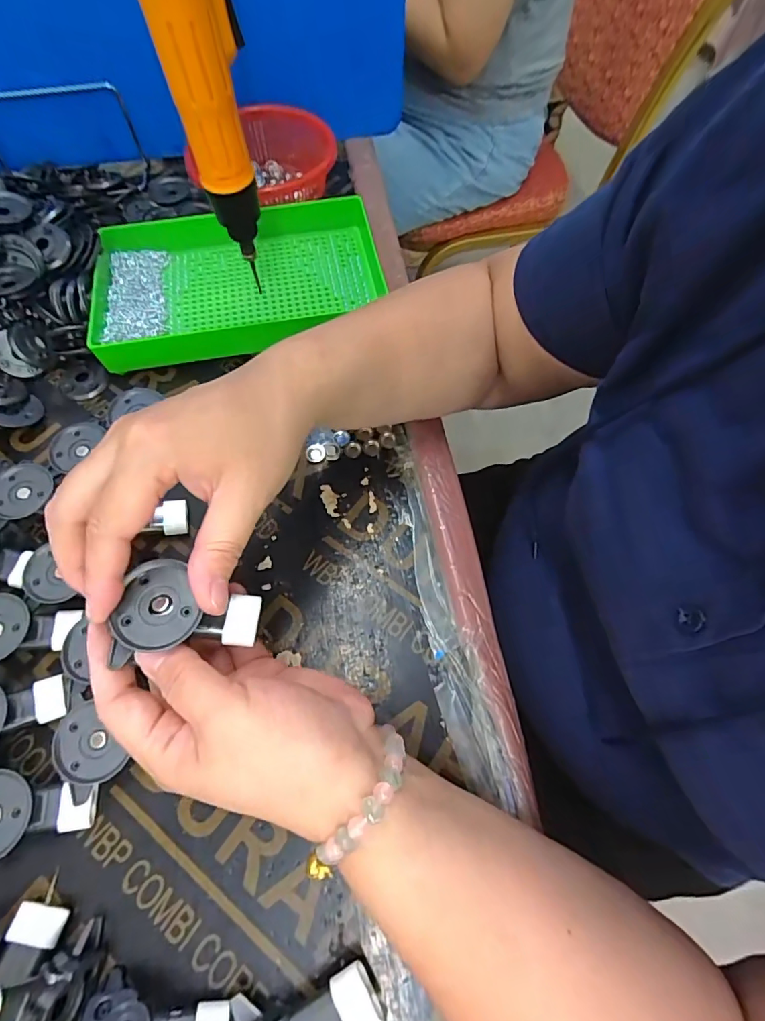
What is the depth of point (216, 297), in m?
0.42
